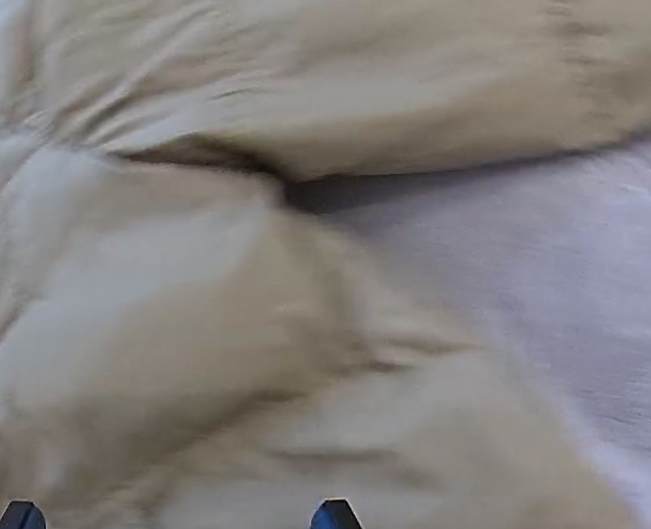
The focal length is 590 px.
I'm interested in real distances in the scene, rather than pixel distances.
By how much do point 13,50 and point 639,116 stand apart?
240mm

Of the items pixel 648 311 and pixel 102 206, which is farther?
pixel 102 206

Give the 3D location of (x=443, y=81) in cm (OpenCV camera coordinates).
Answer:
(3.5, -5.1, 15.7)

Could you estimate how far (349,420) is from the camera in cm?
13.7

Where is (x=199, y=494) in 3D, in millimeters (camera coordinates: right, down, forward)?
(-31, 59, 140)

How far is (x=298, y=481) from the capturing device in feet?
0.441

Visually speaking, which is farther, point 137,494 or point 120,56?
point 120,56

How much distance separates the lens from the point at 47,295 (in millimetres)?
168

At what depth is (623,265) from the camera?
0.148m

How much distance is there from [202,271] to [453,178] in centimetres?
7.8

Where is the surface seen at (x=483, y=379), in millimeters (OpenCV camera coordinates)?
(37, 25, 130)

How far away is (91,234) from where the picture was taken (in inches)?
6.66

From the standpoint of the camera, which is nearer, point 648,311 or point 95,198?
point 648,311

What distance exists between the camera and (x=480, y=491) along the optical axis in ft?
0.386

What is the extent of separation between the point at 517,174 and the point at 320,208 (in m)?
0.060

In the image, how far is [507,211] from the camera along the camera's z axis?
0.535 ft

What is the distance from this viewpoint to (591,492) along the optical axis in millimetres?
112

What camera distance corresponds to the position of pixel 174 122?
17.1 centimetres

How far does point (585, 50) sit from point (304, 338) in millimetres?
117

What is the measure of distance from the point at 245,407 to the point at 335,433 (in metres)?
0.025

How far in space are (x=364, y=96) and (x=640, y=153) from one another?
83mm
